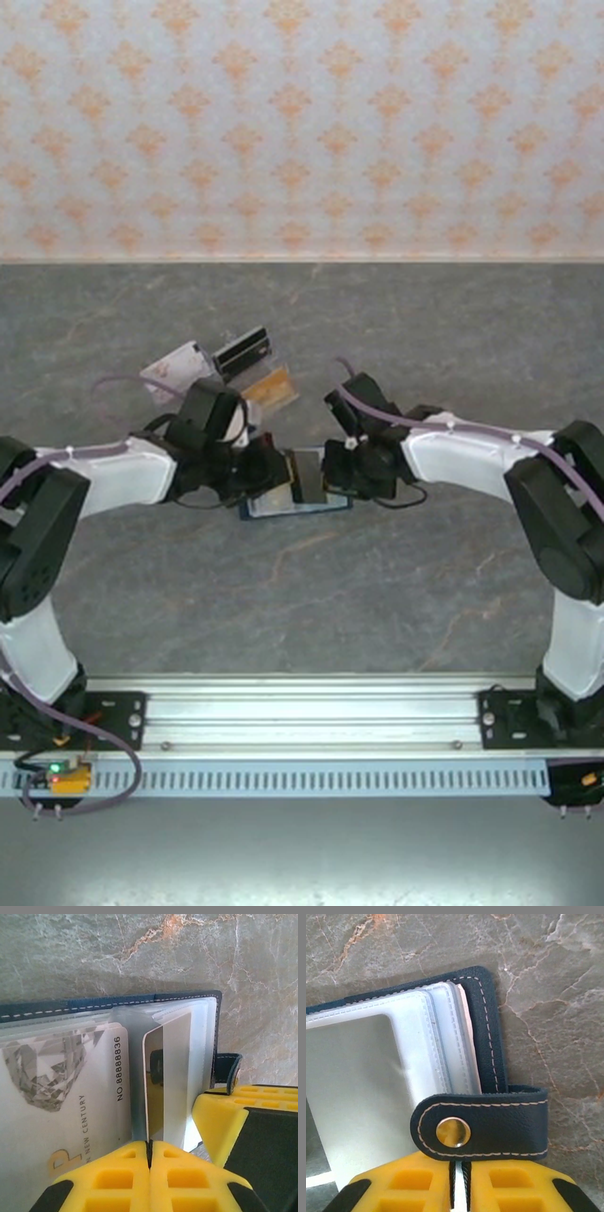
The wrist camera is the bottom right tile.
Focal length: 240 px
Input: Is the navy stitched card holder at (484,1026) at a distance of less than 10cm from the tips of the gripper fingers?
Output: Yes.
